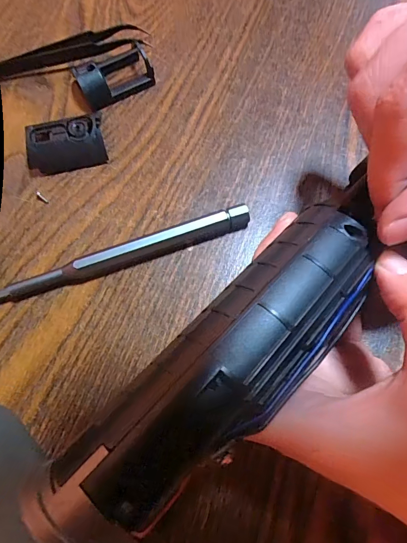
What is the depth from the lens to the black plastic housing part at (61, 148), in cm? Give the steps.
Edge pixels: (26, 154), (103, 139)
Physical span parallel to the image plane ~ 4.4 cm
Span in the image = sqrt((103 - 26)**2 + (154 - 139)**2) = 78 px
Focal length ~ 380 px
Depth = focal length * physical span / span in the image = 380 * 4.4 / 78 = 21.4 cm
